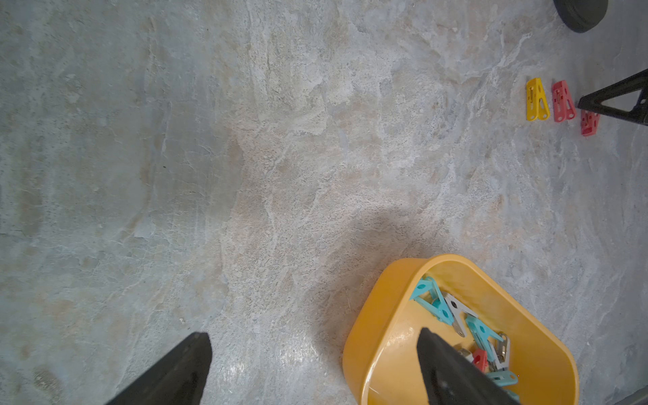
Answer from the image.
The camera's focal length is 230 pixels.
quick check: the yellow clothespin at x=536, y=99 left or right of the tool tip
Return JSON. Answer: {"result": "right"}
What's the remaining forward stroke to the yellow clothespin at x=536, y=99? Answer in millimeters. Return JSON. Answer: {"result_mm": 288}
